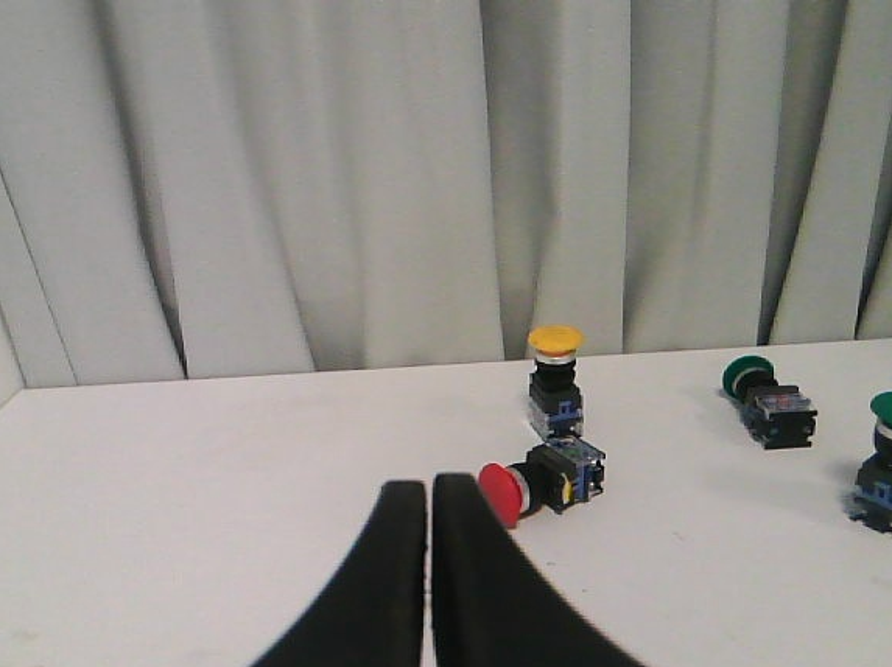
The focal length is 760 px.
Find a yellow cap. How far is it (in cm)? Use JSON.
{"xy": [558, 341], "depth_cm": 53.3}
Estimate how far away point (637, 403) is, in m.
0.60
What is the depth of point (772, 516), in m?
0.46
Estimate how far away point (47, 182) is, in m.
0.60
